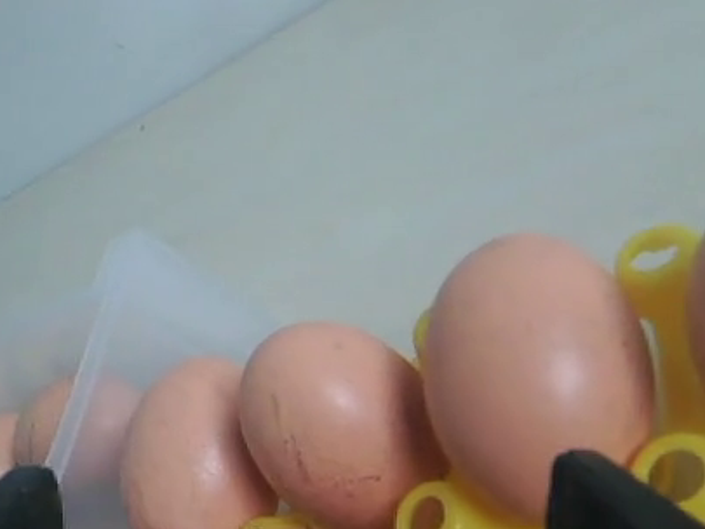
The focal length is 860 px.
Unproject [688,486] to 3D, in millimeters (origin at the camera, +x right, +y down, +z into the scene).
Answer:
(54, 36, 143)

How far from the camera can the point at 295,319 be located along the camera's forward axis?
0.308 metres

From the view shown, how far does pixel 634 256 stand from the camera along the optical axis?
0.588 ft

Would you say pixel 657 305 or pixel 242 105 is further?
pixel 242 105

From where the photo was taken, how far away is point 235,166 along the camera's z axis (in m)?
0.397

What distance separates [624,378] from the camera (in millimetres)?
154

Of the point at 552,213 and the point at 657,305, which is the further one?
the point at 552,213

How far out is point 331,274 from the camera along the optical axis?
0.310m

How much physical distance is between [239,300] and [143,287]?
0.141 ft

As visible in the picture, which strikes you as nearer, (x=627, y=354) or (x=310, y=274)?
(x=627, y=354)

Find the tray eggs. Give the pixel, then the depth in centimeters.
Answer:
[340, 420], 17.8 centimeters

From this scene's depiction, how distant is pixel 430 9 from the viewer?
36.0 cm

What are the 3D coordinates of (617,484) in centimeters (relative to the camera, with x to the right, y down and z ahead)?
(3.2, 2.7, 10.6)

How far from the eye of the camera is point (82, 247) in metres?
0.462

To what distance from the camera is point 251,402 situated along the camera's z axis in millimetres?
186

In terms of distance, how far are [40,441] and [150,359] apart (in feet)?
0.171

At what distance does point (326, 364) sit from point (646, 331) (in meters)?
0.063

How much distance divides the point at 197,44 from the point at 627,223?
29.0 cm
